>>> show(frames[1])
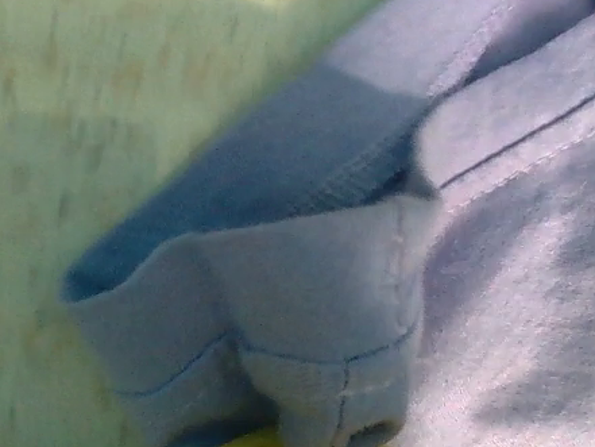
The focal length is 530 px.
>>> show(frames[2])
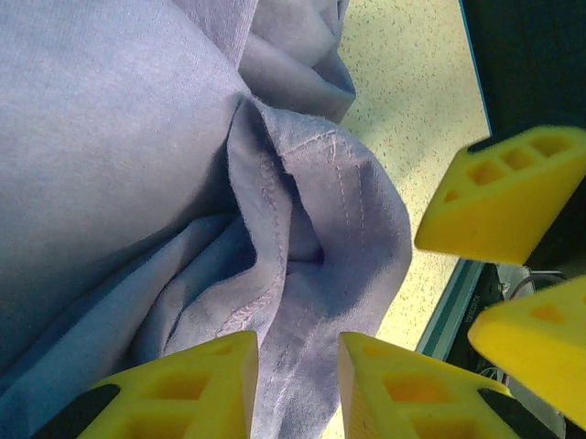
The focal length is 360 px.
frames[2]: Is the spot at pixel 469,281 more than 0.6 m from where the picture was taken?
No.
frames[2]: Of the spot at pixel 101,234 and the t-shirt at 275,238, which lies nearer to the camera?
The spot at pixel 101,234.
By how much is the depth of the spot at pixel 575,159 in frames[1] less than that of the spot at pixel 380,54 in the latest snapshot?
0.19 m.
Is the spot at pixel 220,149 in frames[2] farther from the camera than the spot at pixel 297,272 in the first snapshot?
Yes.
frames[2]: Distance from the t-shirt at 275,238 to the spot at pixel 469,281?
0.35 m.
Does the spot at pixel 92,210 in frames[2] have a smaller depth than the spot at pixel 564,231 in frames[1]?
Yes.
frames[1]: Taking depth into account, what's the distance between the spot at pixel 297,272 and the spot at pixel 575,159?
0.07 m.
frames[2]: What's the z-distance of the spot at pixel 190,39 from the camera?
0.10 m.
